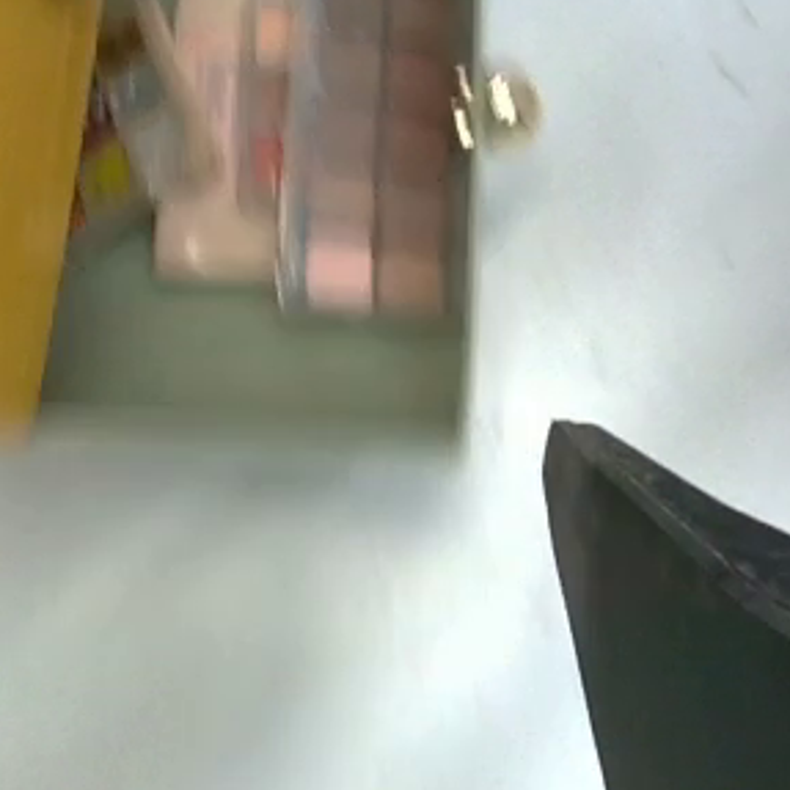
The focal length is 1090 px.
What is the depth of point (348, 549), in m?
0.334
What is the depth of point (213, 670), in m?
0.330
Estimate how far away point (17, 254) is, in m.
0.244
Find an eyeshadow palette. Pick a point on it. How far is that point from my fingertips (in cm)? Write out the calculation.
Where the fingertips would meet: pixel (246, 445), depth ≈ 14.9 cm
Eyeshadow palette: pixel (375, 163), depth ≈ 31.5 cm
Forward = object depth - fingertip depth = 31.5 - 14.9 = 16.6 cm
Right of the fingertips ≈ 3.2 cm
Down from the fingertips ≈ -6.3 cm
Total distance = √(forward² + right² + down²) = √(16.6² + 3.2² + (-6.3)²) = 18.0 cm
